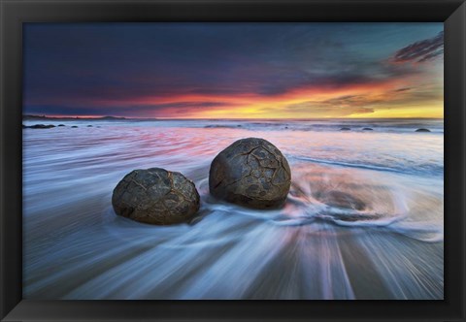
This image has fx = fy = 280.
what length is the spherical rock at (155, 197)
~4.6 ft
how far away is the spherical rock at (155, 197) from the camera in this shot
~14.6 ft
